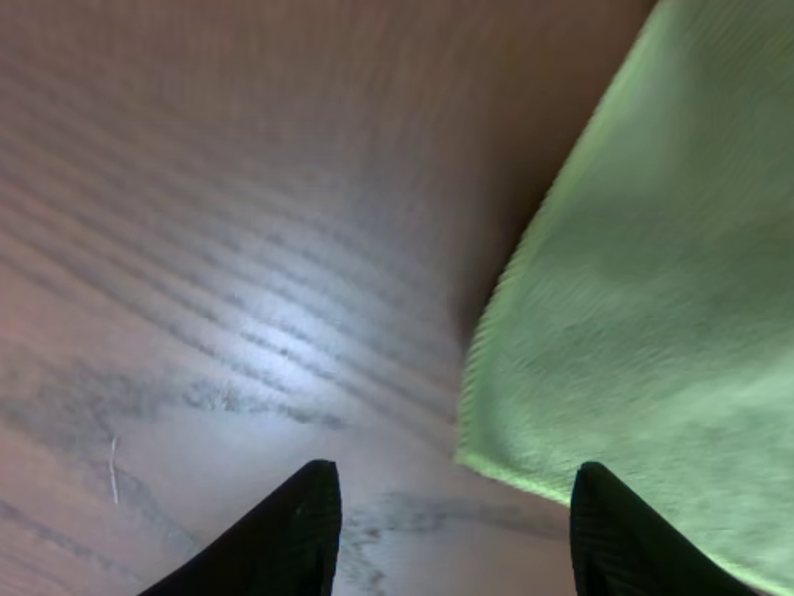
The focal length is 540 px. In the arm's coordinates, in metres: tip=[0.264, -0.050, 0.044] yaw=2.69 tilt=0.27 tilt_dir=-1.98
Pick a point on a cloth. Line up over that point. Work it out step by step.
Cloth: pixel (723, 345)
Spot straight below the gripper: (449, 380)
Gap right in the image ~ 0.075 m
Gap up in the image ~ 0.012 m
Image right, in the arm's axes = (cos(yaw), sin(yaw)) = (cos(2.69), sin(2.69)) = (-0.900, 0.436)
Image up, in the arm's axes = (-sin(yaw), cos(yaw)) = (-0.436, -0.900)
Move = gap right * image right + gap up * image up = 0.075 * (-0.900, 0.436) + 0.012 * (-0.436, -0.900) = (-0.073, 0.022) m
Target = tip + move = (0.264, -0.050) + (-0.073, 0.022) = (0.191, -0.028) m
Length of the move = sqrt((-0.073)**2 + 0.022**2) = 0.076 m
Lined up already (within 0.02 m)? 0.076 >= 0.02, so no
